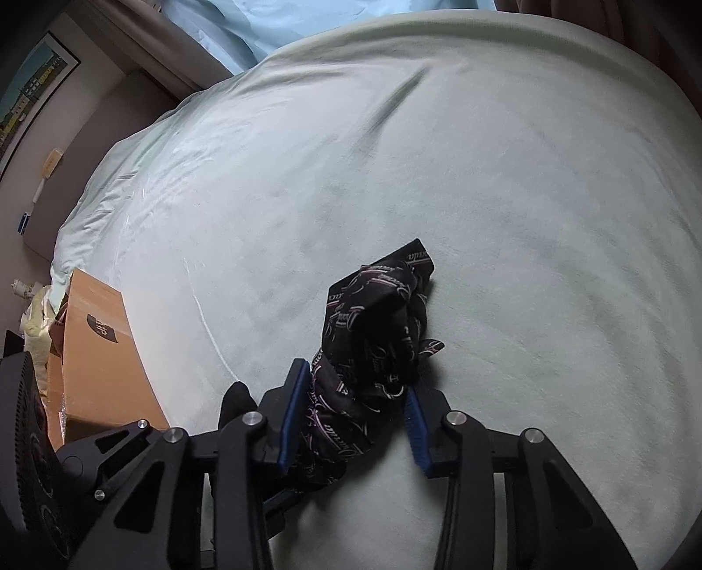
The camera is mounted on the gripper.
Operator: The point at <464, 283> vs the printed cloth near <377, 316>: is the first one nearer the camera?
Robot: nope
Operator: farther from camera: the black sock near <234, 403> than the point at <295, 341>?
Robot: nope
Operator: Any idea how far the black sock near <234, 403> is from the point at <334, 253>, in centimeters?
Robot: ~10.0 cm
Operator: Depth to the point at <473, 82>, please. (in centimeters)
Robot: I'd say 16.8 cm.
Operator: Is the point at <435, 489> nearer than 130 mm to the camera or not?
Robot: yep
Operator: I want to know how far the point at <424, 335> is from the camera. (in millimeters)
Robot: Around 118 mm.
